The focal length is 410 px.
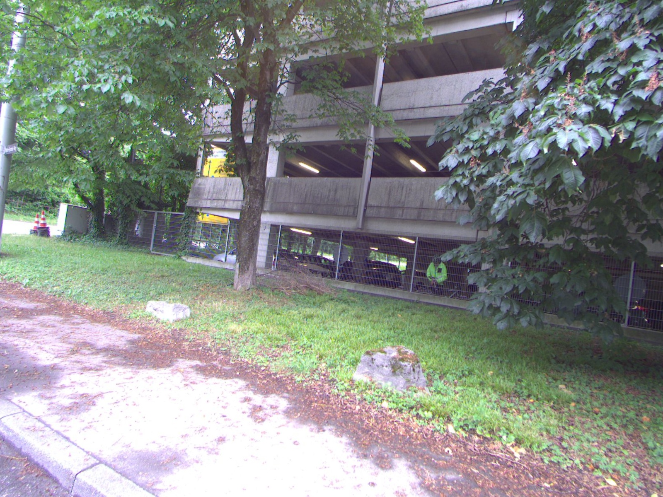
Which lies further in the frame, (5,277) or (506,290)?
(5,277)

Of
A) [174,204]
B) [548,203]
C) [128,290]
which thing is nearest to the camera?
[548,203]

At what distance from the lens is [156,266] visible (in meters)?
12.6

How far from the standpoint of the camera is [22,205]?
3690 centimetres

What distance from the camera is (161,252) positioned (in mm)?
19792

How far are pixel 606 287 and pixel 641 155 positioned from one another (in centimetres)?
191

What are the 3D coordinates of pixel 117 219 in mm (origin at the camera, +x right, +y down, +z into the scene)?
(-11161, -1453, 21364)

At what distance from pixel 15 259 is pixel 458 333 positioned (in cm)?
1163

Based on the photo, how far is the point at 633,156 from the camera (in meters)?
2.78

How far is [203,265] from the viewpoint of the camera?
1581cm

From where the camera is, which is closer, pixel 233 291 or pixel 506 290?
pixel 506 290

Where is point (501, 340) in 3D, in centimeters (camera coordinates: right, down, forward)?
(276, 144, 662)

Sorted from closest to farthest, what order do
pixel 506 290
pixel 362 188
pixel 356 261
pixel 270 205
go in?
pixel 506 290, pixel 362 188, pixel 270 205, pixel 356 261

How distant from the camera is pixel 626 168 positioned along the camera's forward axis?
3.88m

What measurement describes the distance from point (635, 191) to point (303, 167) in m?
17.0

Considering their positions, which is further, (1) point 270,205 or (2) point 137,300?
(1) point 270,205

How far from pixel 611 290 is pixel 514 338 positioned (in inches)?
104

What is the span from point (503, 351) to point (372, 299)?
5.19 metres

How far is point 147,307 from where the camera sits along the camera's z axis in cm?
703

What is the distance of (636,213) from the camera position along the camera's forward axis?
412 cm

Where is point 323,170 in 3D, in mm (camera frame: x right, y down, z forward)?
(-383, -3769, 20744)

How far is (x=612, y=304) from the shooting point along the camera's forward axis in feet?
13.5

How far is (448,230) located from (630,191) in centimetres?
796
